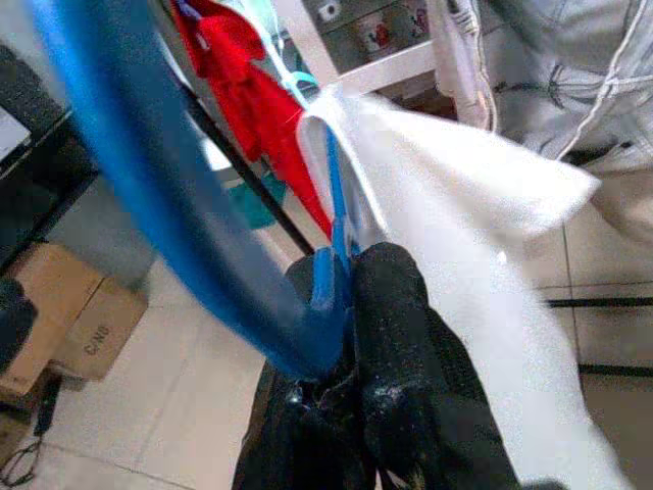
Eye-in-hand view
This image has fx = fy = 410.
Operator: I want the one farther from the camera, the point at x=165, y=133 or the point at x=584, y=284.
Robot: The point at x=584, y=284
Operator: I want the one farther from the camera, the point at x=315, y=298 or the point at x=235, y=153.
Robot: The point at x=235, y=153
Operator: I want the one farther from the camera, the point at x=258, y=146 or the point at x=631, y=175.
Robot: The point at x=258, y=146
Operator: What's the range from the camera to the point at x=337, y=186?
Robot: About 11.2 cm
